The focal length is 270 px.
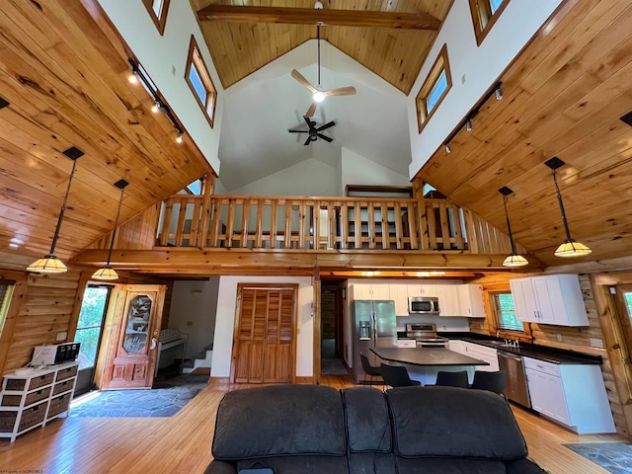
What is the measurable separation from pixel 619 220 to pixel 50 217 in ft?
21.3

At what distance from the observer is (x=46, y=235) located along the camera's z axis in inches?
131

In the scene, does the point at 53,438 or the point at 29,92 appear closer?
the point at 29,92

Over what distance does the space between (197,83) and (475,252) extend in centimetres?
509

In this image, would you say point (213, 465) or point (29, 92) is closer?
point (213, 465)

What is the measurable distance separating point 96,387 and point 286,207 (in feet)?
16.7

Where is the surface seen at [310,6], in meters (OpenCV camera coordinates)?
(-0.09, -3.64, 4.23)

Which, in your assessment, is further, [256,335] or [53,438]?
[256,335]

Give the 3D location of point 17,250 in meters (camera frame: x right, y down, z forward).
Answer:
(-3.75, 0.17, 3.37)

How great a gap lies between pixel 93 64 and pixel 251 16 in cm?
251

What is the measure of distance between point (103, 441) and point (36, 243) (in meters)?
2.60

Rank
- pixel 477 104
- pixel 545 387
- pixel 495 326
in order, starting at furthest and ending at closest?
pixel 495 326, pixel 545 387, pixel 477 104

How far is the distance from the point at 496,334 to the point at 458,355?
2525 mm

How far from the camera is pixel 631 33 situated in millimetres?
1780

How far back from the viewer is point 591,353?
3766 millimetres

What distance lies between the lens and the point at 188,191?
4.98 metres

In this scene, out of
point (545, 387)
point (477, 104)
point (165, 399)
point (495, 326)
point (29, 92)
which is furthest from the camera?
point (495, 326)

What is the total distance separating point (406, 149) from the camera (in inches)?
252

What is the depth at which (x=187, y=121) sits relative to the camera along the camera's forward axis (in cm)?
357

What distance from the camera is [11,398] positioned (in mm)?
3311

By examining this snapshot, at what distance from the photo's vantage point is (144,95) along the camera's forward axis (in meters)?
2.62

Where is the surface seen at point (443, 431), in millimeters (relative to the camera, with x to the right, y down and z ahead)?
(862, 1308, 1811)

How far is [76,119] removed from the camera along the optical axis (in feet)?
7.91
